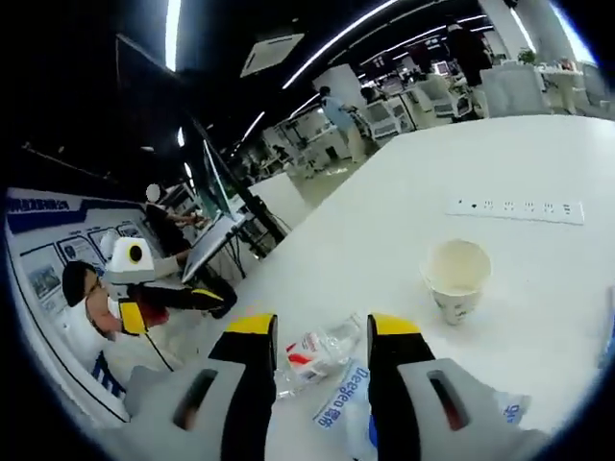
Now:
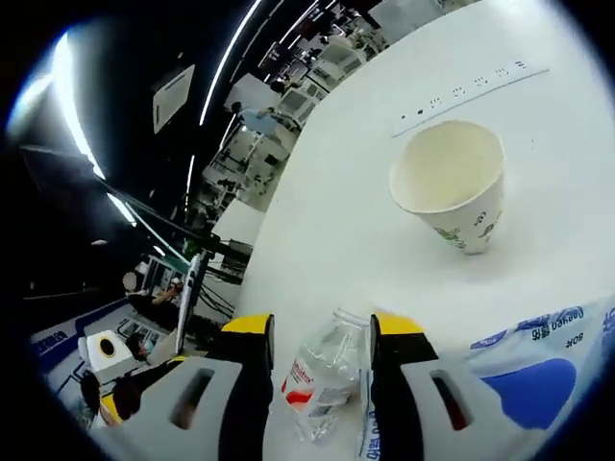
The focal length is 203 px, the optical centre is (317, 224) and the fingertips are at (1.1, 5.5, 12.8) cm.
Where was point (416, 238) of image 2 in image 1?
[421, 295]
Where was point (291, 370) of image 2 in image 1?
[303, 339]
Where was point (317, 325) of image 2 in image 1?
[323, 321]
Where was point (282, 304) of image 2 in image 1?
[293, 292]
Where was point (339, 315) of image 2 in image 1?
[354, 318]
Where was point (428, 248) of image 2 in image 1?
[424, 305]
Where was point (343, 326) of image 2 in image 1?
[349, 326]
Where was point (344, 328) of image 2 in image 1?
[348, 328]
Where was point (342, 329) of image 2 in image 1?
[347, 328]
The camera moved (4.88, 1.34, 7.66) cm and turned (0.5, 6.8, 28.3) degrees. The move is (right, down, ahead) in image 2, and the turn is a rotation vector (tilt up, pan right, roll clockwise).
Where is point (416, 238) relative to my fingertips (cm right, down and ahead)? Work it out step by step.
Same point in image 1: (421, 295)
Lens distortion: too large to triangulate
Estimated depth ≈ 17.4 cm
Right of the camera ≈ 9.2 cm
Down from the camera ≈ 1.4 cm
From the fingertips = (right, down, depth) − fingertips = (9.2, 1.4, 17.4) − (1.1, 5.5, 12.8) = (8.1, -4.1, 4.6) cm
If I closed now, would that point be between the fingertips? no
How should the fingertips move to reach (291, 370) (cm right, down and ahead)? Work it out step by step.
Same point in image 1: (303, 339)
Lens distortion: too large to triangulate
Estimated depth ≈ 14.4 cm
Right of the camera ≈ -2.3 cm
Down from the camera ≈ 12.9 cm
From the fingertips = (right, down, depth) − fingertips = (-2.3, 12.9, 14.4) − (1.1, 5.5, 12.8) = (-3.4, 7.4, 1.6) cm
If I closed now, would that point be between the fingertips? no
